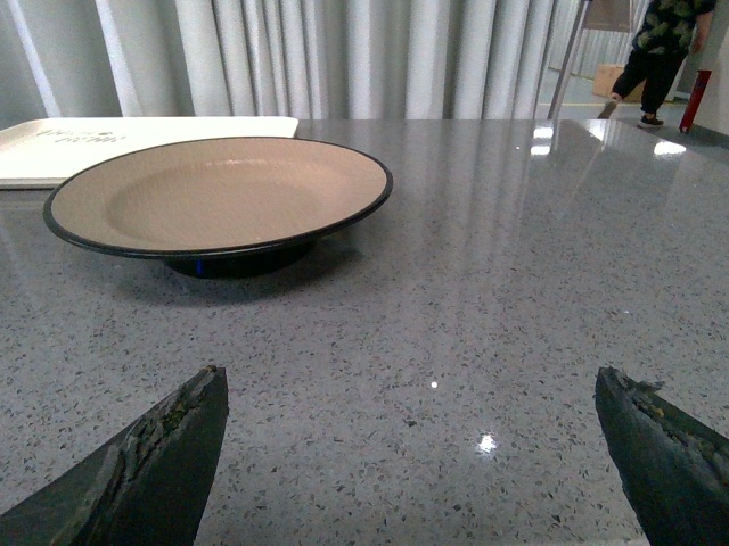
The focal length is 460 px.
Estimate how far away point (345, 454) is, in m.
0.18
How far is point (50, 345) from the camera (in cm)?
23.4
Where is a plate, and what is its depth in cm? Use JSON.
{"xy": [211, 198], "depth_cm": 36.4}
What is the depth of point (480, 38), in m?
0.67
